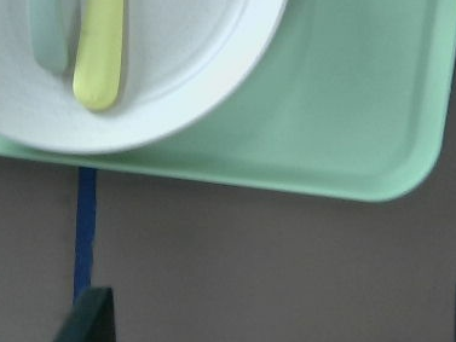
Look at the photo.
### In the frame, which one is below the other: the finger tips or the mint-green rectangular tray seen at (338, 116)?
In the frame, the finger tips are below the mint-green rectangular tray seen at (338, 116).

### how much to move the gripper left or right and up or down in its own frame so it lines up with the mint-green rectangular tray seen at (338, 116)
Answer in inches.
The gripper should go 1.5 in to the right and 1.3 in up.

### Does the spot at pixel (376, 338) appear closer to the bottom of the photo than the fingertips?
Yes.

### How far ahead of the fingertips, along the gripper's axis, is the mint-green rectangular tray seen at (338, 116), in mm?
138 mm forward.

